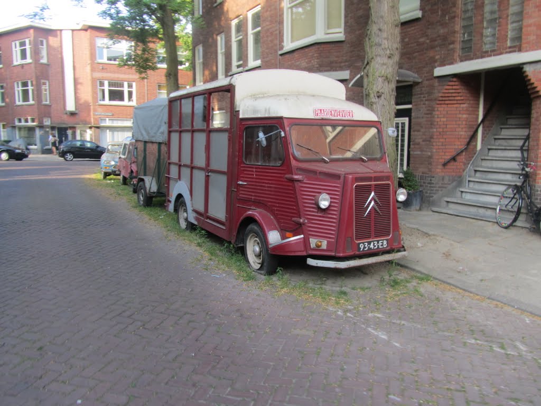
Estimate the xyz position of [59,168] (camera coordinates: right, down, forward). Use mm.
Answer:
(-12092, -1983, 25438)

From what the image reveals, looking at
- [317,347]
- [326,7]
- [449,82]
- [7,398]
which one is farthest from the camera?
[326,7]

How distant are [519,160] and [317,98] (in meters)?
5.66

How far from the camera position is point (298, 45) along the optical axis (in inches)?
532

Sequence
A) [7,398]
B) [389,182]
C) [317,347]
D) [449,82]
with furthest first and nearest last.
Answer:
[449,82] > [389,182] > [317,347] > [7,398]

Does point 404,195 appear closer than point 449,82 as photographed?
Yes

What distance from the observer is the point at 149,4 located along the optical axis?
591 inches

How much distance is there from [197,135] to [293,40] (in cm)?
743

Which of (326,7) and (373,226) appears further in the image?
(326,7)

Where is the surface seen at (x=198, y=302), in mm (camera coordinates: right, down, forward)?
(-853, 1181, 5293)

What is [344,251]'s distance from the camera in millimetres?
5559

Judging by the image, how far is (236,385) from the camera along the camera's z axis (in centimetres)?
351

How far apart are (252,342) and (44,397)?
179 cm

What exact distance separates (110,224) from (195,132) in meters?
3.25

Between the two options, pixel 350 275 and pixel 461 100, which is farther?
pixel 461 100

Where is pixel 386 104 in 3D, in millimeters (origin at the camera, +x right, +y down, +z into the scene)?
(2030, -1717, 7738)

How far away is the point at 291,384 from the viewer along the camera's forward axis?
11.5 ft

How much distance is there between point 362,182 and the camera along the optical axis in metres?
5.59

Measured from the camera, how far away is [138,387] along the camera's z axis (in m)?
3.47

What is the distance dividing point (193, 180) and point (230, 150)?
1882mm

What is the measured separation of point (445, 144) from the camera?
33.7ft

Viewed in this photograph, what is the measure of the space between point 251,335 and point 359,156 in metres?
3.04

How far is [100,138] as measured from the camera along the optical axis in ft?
130
